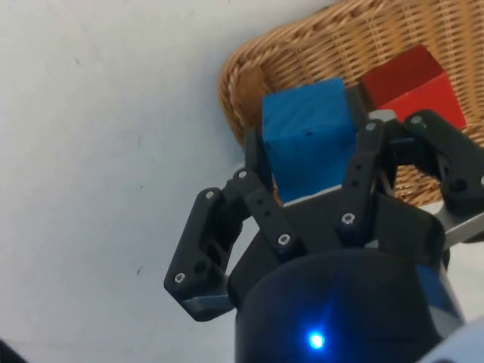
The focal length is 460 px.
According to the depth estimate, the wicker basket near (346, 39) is 343 millimeters from the camera.
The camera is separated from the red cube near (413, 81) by 319 millimeters.
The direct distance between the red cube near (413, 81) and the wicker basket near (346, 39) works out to 59 millimeters.
